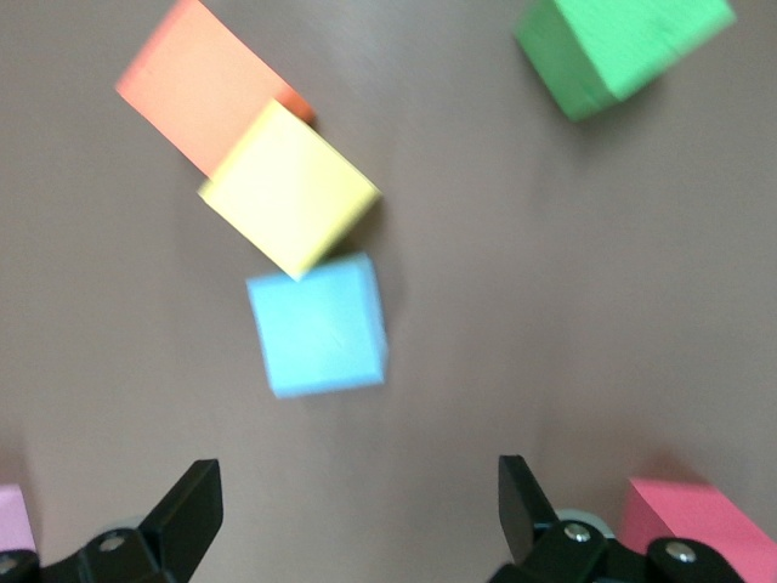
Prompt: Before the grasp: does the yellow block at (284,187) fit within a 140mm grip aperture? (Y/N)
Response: Y

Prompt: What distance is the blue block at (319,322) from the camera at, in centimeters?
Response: 24.1cm

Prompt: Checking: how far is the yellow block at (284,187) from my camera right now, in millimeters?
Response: 227mm

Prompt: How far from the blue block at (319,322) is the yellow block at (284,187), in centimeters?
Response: 6.9cm

